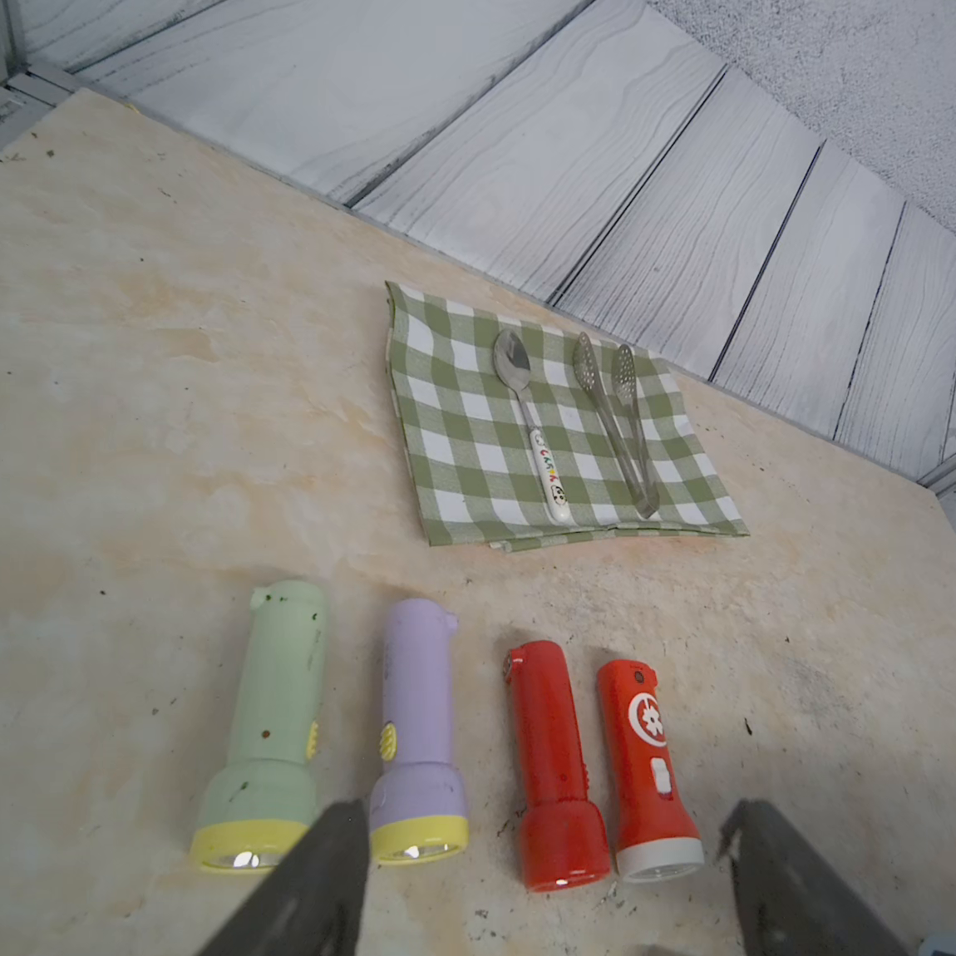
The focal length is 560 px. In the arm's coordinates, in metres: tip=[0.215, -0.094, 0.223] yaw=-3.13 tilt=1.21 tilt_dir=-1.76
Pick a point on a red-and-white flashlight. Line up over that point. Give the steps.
Red-and-white flashlight: pixel (647, 760)
Going straight down, the gripper lands at: (302, 922)
Error right in the image ≈ 0.166 m
Error up in the image ≈ 0.075 m
Image right, in the arm's axes = (cos(yaw), sin(yaw)) = (cos(-3.13), sin(-3.13)) = (-1.000, -0.012)
Image up, in the arm's axes = (-sin(yaw), cos(yaw)) = (0.012, -1.000)
Move = error right × image right + error up × image up = 0.166 × (-1.000, -0.012) + 0.075 × (0.012, -1.000) = (-0.165, -0.077) m
Target = tip + move = (0.215, -0.094) + (-0.165, -0.077) = (0.050, -0.171) m
Distance to move = √((-0.165)² + (-0.077)²) = 0.182 m
Lined up before the move (within 0.02 m)? 0.182 ≥ 0.02, so no
